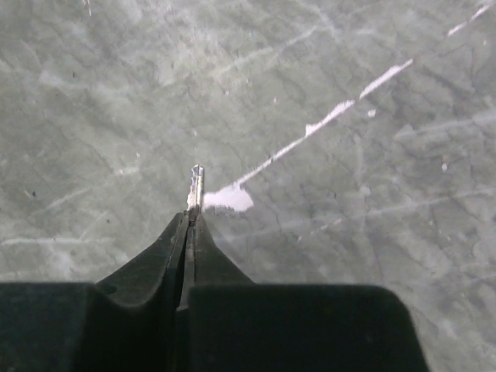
In which direction and by how much should the end effector translate sideways to align with the key seen at [196, 187]? (in cm) Just the number. Positive means right.
=> 0.3
If the end effector travels 3.2 cm straight along where it's pointed, does it stop short of the key seen at [196, 187]? Answer yes or no.
=> No
